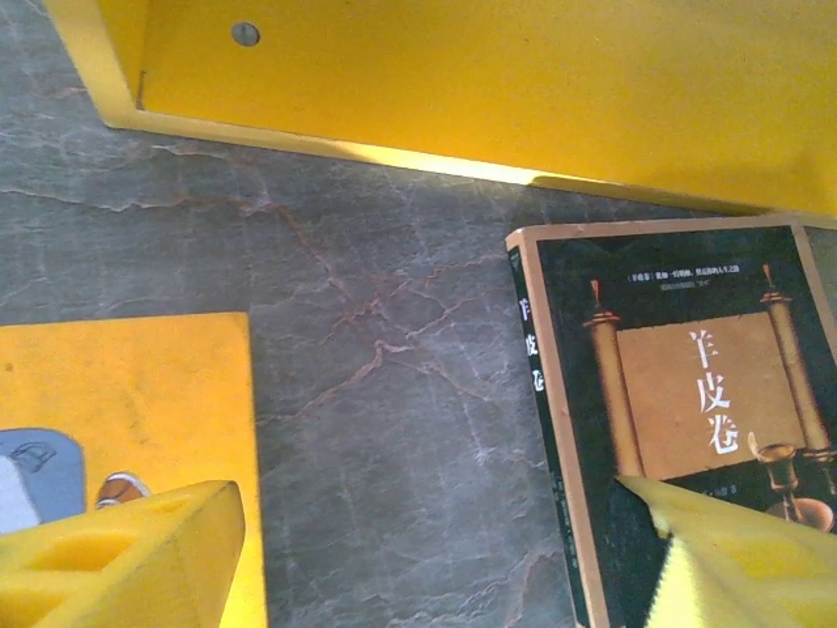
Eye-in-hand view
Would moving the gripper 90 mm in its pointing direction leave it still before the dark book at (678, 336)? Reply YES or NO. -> YES
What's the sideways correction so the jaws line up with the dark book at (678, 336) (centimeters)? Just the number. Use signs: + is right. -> +10.3
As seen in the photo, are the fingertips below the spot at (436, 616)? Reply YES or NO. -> NO
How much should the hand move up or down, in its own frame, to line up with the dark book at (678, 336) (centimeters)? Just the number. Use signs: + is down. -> +2.5
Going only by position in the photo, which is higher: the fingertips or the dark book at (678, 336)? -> the dark book at (678, 336)
